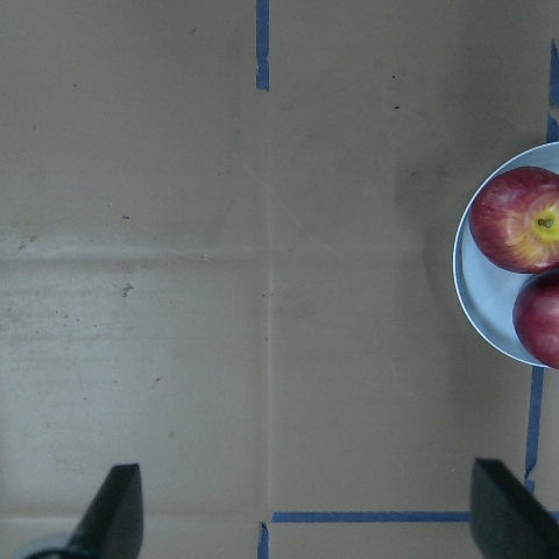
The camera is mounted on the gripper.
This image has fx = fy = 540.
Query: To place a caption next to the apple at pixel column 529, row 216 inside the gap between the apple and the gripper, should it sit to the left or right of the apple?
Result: left
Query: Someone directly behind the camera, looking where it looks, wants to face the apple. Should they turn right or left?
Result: right
